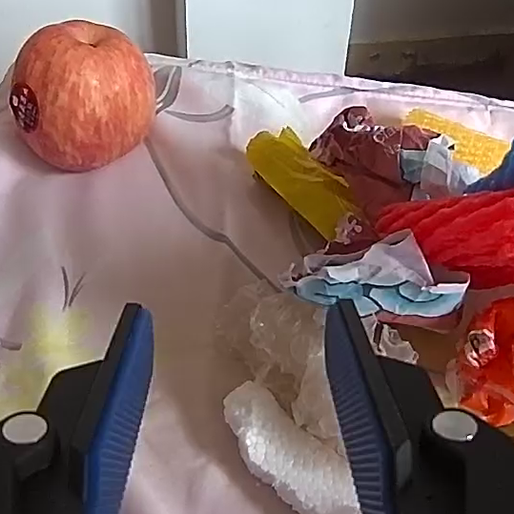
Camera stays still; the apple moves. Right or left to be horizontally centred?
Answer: right
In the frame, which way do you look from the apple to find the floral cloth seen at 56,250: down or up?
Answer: down
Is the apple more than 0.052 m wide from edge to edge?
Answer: yes
